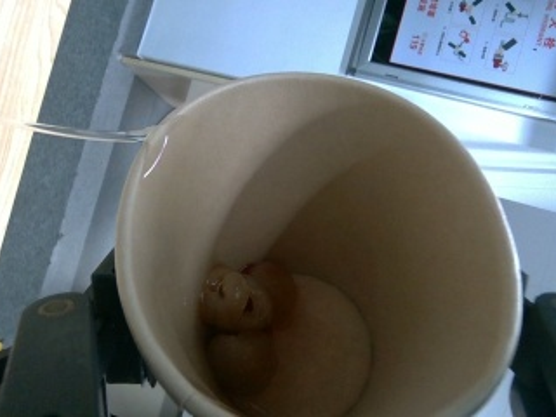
### State how much farther from the camera the spot at pixel <438, 87> is than the cup at pixel <410, 216>. Measure in millimetres.
1268 millimeters

### State how much farther from the camera the spot at pixel <504, 84> is than the spot at pixel <343, 207>. Measure in millimetres.
1216 millimeters

### State how much farther from the camera the spot at pixel <365, 334> is than the spot at pixel <237, 165>. Measure in millimetres.
35 millimeters

### State how much farther from the camera the spot at pixel <372, 72> is than the spot at pixel <478, 329>. Measure in millimetres.
1316 millimeters

### how far between the spot at pixel <365, 334> and the cup at pixel <410, 216>
Measure in millimetres.
60 millimeters

### How far would I have to move to get from the spot at pixel <372, 72> to the spot at pixel <438, 87> in a straight line (millimetres)?
237 millimeters

